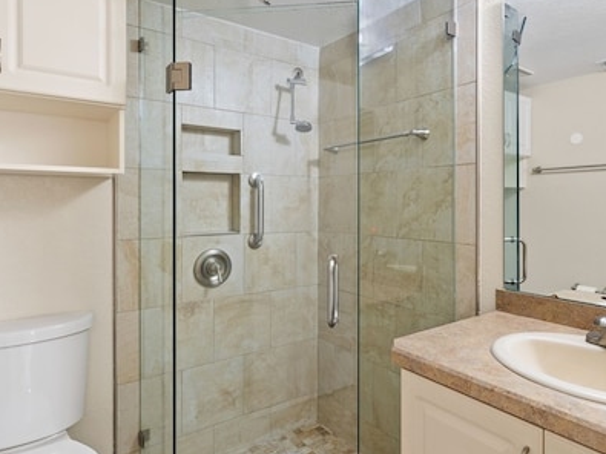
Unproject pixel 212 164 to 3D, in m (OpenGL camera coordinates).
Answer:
(-0.39, 0.28, -1.85)

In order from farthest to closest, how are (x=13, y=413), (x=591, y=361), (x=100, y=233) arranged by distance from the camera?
(x=100, y=233) → (x=13, y=413) → (x=591, y=361)

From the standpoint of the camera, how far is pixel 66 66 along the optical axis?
5.07 feet

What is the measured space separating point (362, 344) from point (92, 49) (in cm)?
164

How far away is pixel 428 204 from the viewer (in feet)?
5.83

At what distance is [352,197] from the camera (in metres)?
1.86

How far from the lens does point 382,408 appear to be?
1783 millimetres

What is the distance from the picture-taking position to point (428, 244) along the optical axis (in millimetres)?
1781

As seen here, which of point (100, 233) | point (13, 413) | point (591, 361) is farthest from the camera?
point (100, 233)

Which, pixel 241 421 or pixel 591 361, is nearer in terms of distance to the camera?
pixel 591 361

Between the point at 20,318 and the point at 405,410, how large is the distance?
153 cm

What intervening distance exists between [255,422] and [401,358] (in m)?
1.20

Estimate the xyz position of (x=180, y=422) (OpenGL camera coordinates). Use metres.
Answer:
(-0.52, -0.84, -1.85)

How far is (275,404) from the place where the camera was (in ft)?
7.06

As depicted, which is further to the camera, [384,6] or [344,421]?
[344,421]

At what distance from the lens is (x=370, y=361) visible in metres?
1.84

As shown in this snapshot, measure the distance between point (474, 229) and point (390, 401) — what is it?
2.70 ft

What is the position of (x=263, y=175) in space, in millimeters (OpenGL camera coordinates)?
(-180, 251, -1955)

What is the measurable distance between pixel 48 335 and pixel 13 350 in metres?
0.11

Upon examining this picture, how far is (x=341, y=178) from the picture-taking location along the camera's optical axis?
1.90m

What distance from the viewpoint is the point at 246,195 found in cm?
193

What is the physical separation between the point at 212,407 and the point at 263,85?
1.53 m
